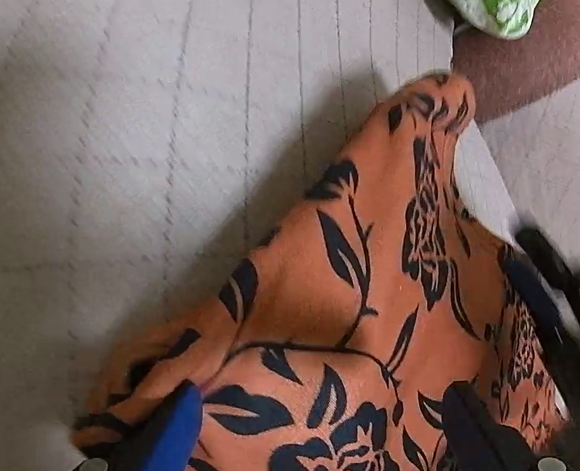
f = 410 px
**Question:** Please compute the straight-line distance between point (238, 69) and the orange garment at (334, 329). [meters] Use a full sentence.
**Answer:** The segment joining point (238, 69) and the orange garment at (334, 329) has a length of 0.124 m.

